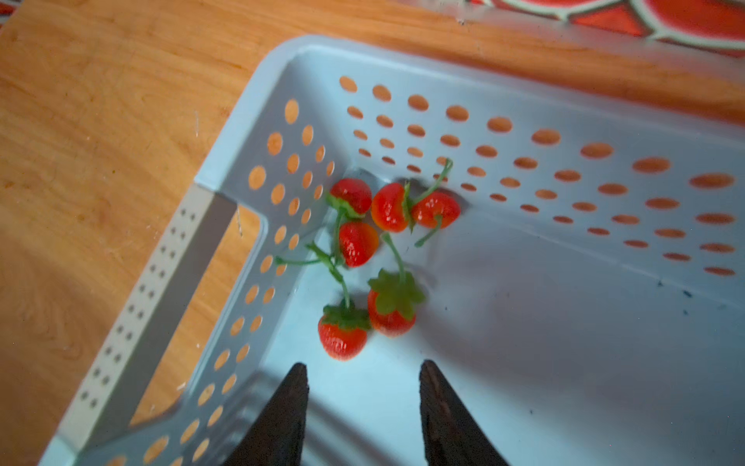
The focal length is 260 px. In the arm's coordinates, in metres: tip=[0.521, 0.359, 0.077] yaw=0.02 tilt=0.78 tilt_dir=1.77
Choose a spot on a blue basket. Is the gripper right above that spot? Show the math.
Blue basket: pixel (564, 169)
Going straight down, the gripper lands at: (382, 356)
Offset right in the picture: about 0.077 m
Offset up in the picture: about 0.070 m
Picture right, in the arm's axes = (cos(yaw), sin(yaw)) = (cos(0.02), sin(0.02)) = (1.000, 0.020)
Picture up, in the arm's axes = (-sin(yaw), cos(yaw)) = (-0.020, 1.000)
Move = offset right * picture right + offset up * picture up = 0.077 * (1.000, 0.020) + 0.070 * (-0.020, 1.000) = (0.076, 0.072) m
Target = tip + move = (0.521, 0.359) + (0.076, 0.072) = (0.597, 0.431) m
Length of the move = sqrt(0.076^2 + 0.072^2) = 0.105 m
Lined up (within 0.02 m)? 0.105 >= 0.02, so no
